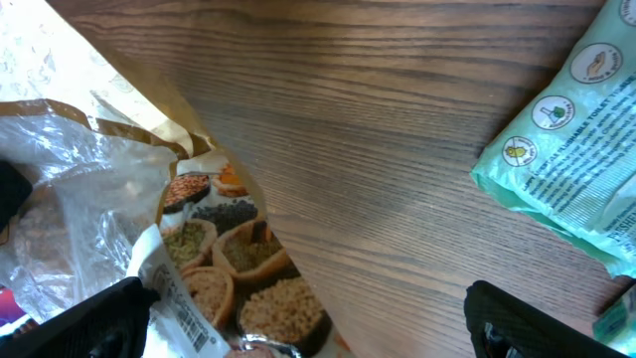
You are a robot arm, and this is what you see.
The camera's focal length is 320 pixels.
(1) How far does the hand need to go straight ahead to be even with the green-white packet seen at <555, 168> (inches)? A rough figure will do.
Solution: 2 inches
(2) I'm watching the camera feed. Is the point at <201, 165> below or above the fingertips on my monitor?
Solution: Above
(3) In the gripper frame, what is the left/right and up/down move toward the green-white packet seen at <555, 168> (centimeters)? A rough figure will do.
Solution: Right: 9 centimeters, then up: 2 centimeters
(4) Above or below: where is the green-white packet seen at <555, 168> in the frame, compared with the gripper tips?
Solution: Above
